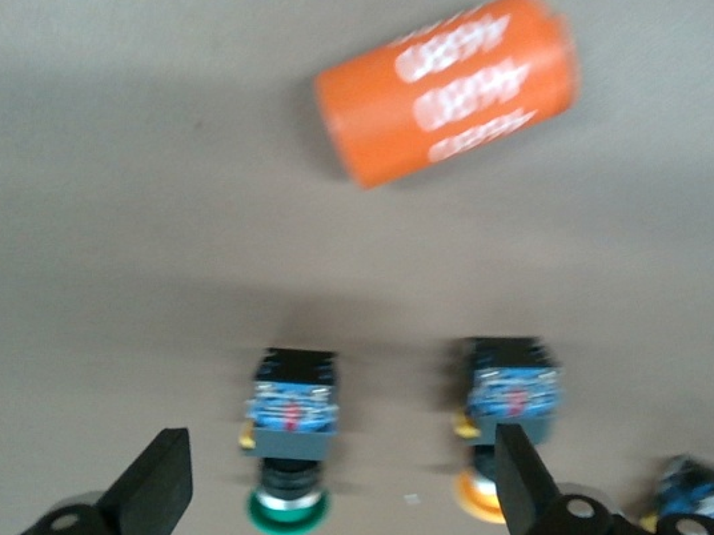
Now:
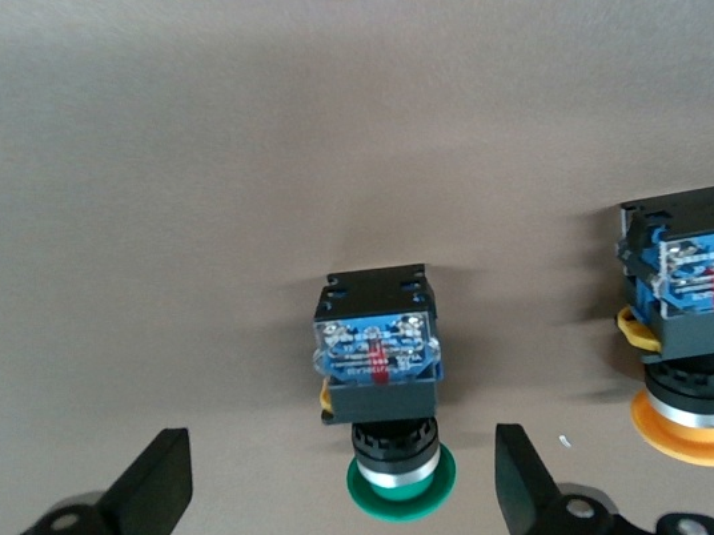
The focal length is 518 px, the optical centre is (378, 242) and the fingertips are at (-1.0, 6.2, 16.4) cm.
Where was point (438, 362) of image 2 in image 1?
[334, 422]
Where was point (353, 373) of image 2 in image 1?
[273, 420]
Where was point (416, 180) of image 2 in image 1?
[340, 297]
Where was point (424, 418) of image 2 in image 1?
[315, 461]
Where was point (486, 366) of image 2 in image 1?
[365, 433]
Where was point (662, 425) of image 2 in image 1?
[473, 494]
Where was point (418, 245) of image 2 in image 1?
[333, 340]
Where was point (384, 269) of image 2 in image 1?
[308, 351]
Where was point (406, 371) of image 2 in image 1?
[311, 425]
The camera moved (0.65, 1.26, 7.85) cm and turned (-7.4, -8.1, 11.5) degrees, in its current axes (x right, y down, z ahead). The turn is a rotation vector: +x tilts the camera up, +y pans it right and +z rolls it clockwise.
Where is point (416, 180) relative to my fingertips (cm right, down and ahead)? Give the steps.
Same point in image 1: (340, 297)
Lens distortion: small
Without the rotation = (340, 297) rotated by (7.4, 8.1, -11.5) degrees = (418, 229)
Shift in y = 229 - 180 = 49 px
Pixels from centre = 229 - 242 = -13 px
Depth = (focal length * move down - pixels from centre * move ahead) / shift = (518 * 1.26 - (-13) * 7.85) / 49 = (652.68 - (-102.05)) / 49 = 754.73 / 49 = 15.4 cm
Right of the camera = (x - centre x) * depth / focal length = (416 - 378) * 15.4 / 518 = 1.1 cm
Down from the camera = (y - centre y) * depth / focal length = (180 - 242) * 15.4 / 518 = -1.8 cm
Offset = (right, down, depth) - fingertips = (1.1, -1.8, 15.4) - (-1.0, 6.2, 16.4) = (2.1, -8.0, -1.0) cm
Between the fingers? no
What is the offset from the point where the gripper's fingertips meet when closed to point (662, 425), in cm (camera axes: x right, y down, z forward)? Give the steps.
Same point in image 1: (473, 494)
Lens distortion: small
Without the rotation = (473, 494) rotated by (7.4, 8.1, -11.5) degrees = (586, 394)
Shift in x = 586 - 662 = -76 px
Pixels from centre = 586 - 378 = 208 px
Depth = (focal length * move right - pixels from centre * move ahead) / shift = (518 * 0.65 - 208 * 7.85) / (-76) = (336.7 - 1632.8) / (-76) = -1296.1 / (-76) = 17.1 cm
Right of the camera = (x - centre x) * depth / focal length = (662 - 378) * 17.1 / 518 = 9.4 cm
Down from the camera = (y - centre y) * depth / focal length = (425 - 242) * 17.1 / 518 = 6.0 cm
Offset = (right, down, depth) - fingertips = (9.4, 6.0, 17.1) - (-1.0, 6.2, 16.4) = (10.4, -0.2, 0.7) cm
Between the fingers? no
